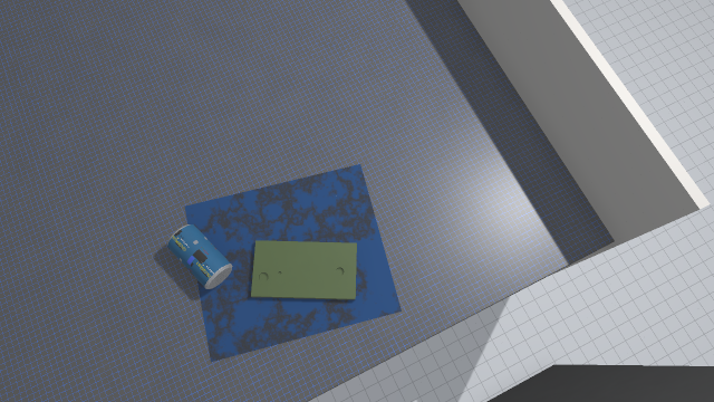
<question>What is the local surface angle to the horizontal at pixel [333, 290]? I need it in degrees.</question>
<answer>Approximately 0 deg</answer>
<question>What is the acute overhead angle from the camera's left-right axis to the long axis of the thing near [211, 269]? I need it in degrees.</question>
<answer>Approximately 45 deg</answer>
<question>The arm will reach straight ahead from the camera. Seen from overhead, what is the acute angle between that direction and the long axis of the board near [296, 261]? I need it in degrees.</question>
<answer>Approximately 90 deg</answer>
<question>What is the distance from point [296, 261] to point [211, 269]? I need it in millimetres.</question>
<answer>Approximately 164 millimetres</answer>
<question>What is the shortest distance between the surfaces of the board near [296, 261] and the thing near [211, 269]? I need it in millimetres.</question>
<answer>Approximately 41 millimetres</answer>
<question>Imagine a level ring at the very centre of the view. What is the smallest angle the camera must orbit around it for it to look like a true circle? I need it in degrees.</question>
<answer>Approximately 17 deg</answer>
